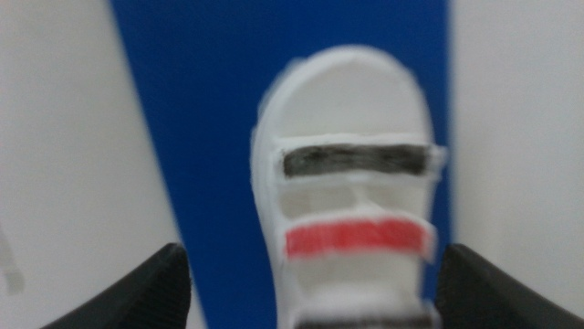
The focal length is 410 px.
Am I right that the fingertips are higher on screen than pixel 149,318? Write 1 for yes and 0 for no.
1
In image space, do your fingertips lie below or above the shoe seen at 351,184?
below
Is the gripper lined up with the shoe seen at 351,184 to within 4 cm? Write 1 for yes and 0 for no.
1
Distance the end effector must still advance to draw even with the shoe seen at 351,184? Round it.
~4 cm
